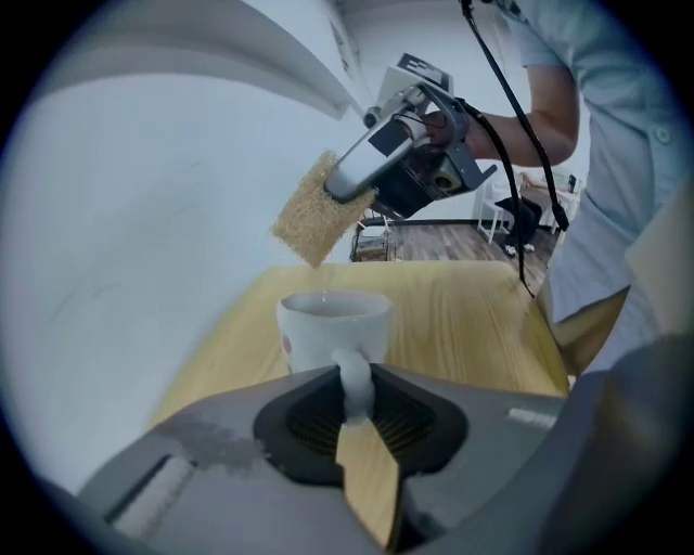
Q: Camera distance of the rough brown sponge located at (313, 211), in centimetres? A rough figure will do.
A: The depth is 12 cm.
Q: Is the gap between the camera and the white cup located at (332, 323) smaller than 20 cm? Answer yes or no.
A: yes
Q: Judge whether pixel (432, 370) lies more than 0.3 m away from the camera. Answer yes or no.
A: no
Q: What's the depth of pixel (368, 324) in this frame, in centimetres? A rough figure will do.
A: About 11 cm from the camera.
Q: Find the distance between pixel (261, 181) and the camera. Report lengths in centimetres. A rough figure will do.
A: It's roughly 43 cm from the lens.
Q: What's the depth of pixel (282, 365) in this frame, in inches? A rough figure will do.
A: Maybe 8 in.
